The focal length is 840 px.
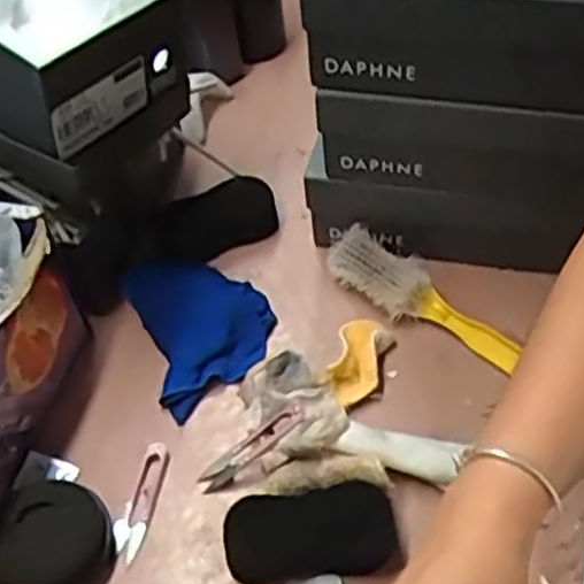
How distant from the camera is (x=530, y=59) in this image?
654 mm

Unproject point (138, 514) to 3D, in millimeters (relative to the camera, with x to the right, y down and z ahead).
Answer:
(-123, 178, 669)

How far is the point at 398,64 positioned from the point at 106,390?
37.1 centimetres

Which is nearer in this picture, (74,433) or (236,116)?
(74,433)

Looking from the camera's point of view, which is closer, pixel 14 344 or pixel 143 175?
pixel 14 344

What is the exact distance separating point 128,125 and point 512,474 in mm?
486

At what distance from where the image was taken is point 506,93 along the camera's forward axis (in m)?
0.671

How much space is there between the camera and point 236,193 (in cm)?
86.7

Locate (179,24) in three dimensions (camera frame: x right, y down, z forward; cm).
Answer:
(-11.2, -26.9, 86.5)

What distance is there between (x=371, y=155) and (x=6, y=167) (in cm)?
31.0

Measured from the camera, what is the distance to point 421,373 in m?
0.729

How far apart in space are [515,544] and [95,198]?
49.8cm

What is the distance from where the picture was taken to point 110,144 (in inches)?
28.54

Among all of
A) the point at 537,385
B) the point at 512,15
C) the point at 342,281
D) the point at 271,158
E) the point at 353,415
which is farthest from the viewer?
the point at 271,158

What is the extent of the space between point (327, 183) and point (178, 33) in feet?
0.769

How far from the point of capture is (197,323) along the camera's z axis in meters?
0.757

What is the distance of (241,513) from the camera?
2.083ft

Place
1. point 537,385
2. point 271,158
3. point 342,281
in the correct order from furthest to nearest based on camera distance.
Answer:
point 271,158, point 342,281, point 537,385

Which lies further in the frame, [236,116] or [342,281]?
[236,116]

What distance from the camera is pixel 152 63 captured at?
731 millimetres

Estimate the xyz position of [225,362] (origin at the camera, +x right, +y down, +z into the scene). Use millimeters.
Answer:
(-58, 63, 741)

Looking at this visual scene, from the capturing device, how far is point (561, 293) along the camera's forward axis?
0.442m

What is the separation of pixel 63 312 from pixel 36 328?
0.157ft
